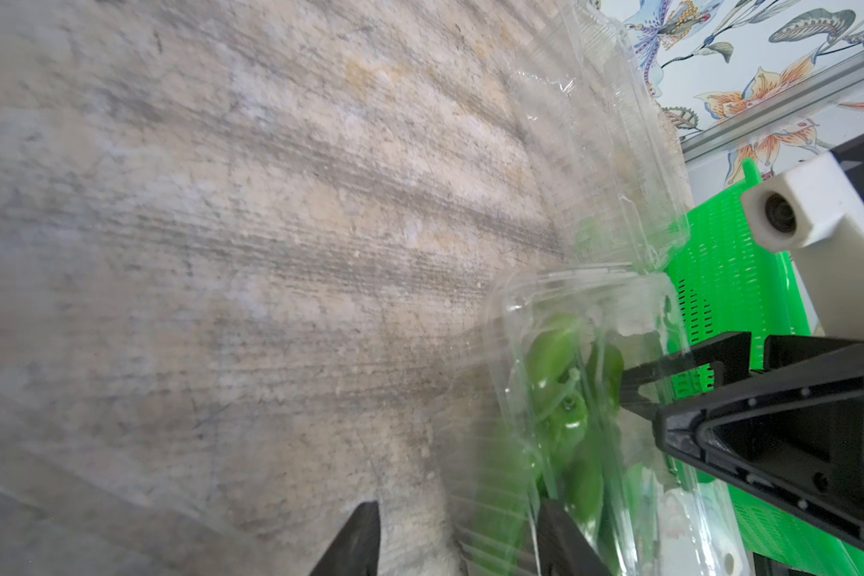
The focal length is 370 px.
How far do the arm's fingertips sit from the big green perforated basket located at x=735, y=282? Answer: Roughly 34.3cm.
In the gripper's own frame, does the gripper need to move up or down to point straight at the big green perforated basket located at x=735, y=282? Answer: Down.
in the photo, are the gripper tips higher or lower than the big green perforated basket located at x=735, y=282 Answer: Lower.
